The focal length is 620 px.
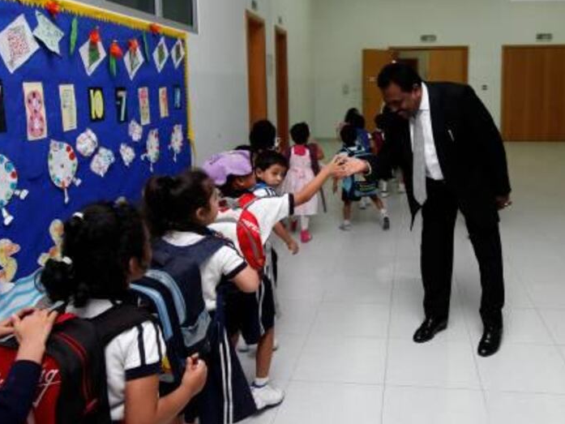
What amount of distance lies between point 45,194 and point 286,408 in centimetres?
126

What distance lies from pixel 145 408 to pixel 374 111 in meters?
12.0

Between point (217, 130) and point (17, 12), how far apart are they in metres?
2.85

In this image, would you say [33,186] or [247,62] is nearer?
[33,186]

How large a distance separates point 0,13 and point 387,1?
11.5 m

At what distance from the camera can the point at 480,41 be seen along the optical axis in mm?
12581

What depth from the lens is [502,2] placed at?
485 inches

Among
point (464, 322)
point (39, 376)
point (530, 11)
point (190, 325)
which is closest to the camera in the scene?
point (39, 376)

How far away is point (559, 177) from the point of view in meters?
8.19

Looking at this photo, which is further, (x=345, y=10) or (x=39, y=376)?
(x=345, y=10)

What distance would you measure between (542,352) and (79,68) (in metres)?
2.46

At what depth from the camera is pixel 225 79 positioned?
17.6ft

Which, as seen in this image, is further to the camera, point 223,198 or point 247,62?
point 247,62

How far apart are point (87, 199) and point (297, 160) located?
2741 mm

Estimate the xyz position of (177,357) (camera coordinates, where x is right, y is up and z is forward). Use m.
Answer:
(-0.28, -0.39, 1.66)

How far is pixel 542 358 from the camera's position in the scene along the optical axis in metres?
2.84

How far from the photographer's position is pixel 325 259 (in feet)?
15.1

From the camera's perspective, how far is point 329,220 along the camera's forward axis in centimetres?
601

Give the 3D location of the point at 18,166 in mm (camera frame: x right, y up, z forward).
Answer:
(-941, 162, 2205)

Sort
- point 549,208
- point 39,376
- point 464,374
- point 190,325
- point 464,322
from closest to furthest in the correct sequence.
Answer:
point 39,376 → point 190,325 → point 464,374 → point 464,322 → point 549,208

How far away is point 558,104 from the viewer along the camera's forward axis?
12.7m

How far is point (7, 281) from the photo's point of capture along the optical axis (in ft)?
7.08

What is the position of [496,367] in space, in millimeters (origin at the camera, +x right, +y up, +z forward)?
(950, -691, 2770)
